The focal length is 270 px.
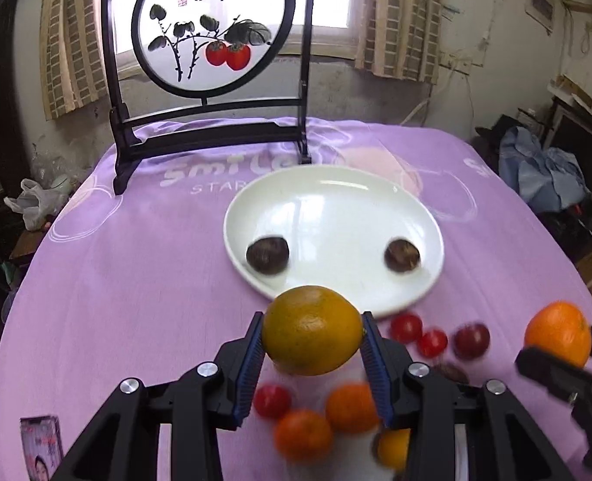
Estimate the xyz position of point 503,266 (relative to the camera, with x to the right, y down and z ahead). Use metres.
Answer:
(0.289, 0.033, 0.289)

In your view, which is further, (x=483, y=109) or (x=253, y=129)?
(x=483, y=109)

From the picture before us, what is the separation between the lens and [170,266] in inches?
11.19

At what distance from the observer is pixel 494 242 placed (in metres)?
0.323

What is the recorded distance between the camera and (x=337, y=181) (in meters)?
0.388

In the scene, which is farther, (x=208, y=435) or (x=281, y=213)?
(x=281, y=213)

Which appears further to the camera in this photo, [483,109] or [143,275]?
[483,109]

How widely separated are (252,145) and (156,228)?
259 mm

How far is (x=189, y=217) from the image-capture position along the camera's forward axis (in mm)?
342

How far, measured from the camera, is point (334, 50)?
2.751ft

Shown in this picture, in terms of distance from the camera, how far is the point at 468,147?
0.552m

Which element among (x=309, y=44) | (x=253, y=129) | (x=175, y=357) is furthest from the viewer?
(x=253, y=129)

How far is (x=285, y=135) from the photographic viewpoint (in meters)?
0.456

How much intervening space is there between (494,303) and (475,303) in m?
0.031

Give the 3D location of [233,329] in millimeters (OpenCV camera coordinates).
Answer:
(-59, 82, 235)

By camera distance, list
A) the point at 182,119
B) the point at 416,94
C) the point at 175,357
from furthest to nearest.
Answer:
the point at 416,94, the point at 182,119, the point at 175,357

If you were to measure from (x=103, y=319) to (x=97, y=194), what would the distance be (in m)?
0.279

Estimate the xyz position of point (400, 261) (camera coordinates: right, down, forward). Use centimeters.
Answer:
(11.1, 2.2, 26.8)

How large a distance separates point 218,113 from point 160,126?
512 millimetres

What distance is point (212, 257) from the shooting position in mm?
296

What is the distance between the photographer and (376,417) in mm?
156

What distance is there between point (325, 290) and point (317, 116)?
110.4 centimetres

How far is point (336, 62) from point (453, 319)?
3.352 feet
